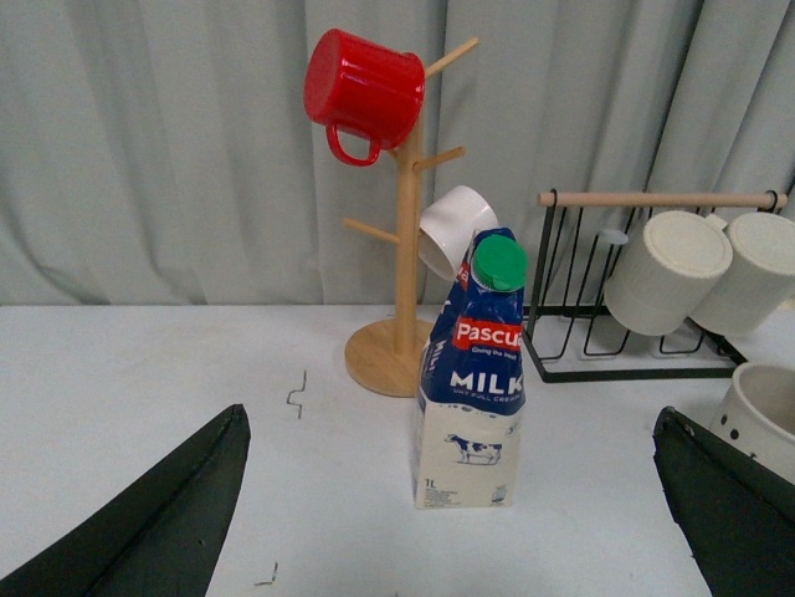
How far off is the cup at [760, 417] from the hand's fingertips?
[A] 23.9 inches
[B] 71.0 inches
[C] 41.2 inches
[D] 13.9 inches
D
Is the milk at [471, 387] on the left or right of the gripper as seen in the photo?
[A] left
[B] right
B
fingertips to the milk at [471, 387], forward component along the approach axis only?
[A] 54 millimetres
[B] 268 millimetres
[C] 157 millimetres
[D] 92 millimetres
C
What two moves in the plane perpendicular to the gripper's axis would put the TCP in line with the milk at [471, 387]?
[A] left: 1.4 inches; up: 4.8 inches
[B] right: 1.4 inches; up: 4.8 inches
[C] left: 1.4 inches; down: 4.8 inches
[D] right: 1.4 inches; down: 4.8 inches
D
